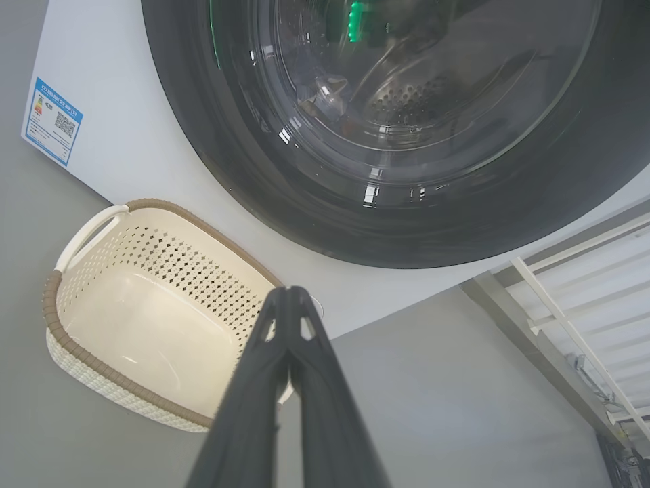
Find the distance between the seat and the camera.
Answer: Not in this picture.
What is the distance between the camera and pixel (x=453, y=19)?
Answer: 292 millimeters.
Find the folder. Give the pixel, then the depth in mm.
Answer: Not in view.
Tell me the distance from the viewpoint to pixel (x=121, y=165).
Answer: 418 millimeters.
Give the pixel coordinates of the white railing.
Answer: (x=609, y=271)
